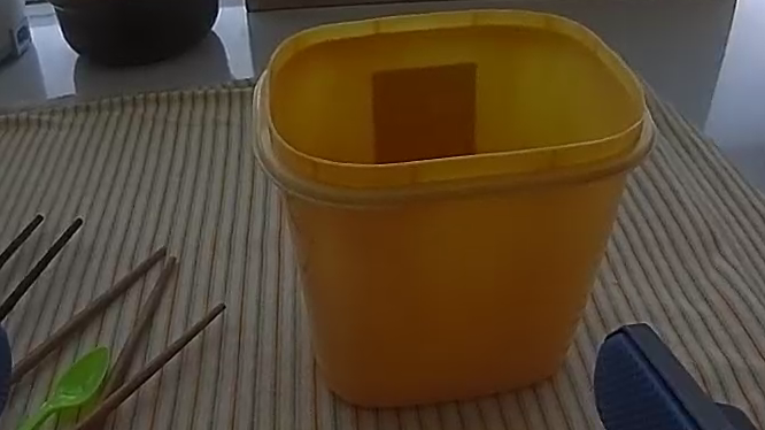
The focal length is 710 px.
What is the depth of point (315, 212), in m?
0.232
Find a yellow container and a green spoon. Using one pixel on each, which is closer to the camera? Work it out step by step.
Yellow container: pixel (448, 162), depth ≈ 21.3 cm
Green spoon: pixel (84, 375), depth ≈ 31.5 cm
Comparison: 21.3 < 31.5
Answer: yellow container
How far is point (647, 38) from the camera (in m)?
0.601
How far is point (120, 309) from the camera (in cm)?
36.1
